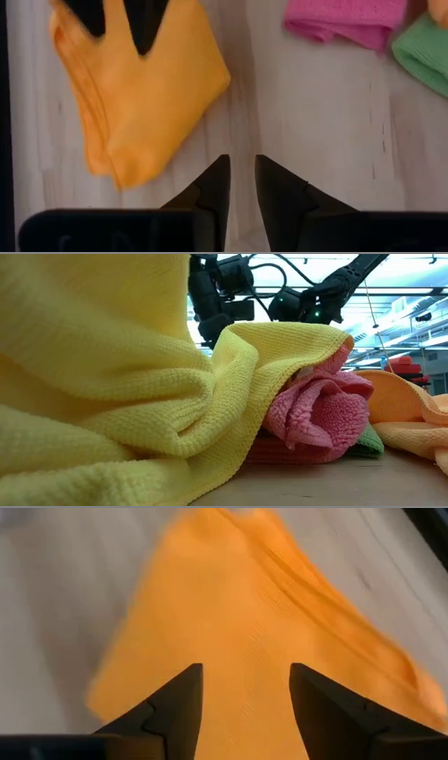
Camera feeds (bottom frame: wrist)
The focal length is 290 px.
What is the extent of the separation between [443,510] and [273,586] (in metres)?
0.14

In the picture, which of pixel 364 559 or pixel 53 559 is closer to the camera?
pixel 53 559

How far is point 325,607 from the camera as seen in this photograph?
187mm

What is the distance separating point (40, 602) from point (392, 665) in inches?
8.78

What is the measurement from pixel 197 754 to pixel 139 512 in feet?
0.53

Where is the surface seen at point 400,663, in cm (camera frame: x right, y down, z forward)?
(11.3, 1.9, 18.1)

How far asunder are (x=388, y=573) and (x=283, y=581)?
0.267 ft

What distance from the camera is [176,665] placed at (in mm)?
173

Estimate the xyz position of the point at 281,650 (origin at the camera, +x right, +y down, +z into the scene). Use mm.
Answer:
(36, 10, 181)

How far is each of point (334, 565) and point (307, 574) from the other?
0.091 ft

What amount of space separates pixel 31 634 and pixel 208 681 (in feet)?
0.36

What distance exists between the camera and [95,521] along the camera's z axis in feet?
0.63

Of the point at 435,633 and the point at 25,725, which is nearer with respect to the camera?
the point at 25,725

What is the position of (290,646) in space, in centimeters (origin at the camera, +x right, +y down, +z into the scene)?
(4.2, 0.7, 18.2)

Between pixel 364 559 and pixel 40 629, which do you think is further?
pixel 364 559

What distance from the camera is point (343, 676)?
17.9cm

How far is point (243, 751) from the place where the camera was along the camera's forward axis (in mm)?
166

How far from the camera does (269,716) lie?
0.565 ft

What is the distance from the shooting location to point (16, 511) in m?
0.19

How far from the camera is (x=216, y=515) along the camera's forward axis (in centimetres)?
19.4

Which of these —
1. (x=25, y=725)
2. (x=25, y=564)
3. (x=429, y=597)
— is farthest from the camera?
(x=429, y=597)

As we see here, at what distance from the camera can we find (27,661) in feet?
0.55

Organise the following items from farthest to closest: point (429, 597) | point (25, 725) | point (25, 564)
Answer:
1. point (429, 597)
2. point (25, 564)
3. point (25, 725)
